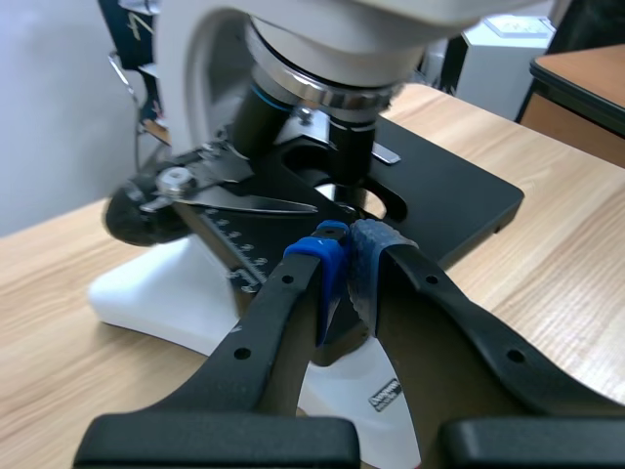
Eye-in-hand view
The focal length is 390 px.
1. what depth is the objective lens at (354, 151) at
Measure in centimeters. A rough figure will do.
17
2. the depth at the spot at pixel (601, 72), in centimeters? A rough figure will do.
85
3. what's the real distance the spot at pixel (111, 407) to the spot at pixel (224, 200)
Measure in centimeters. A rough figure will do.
22
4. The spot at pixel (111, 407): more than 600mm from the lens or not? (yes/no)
No
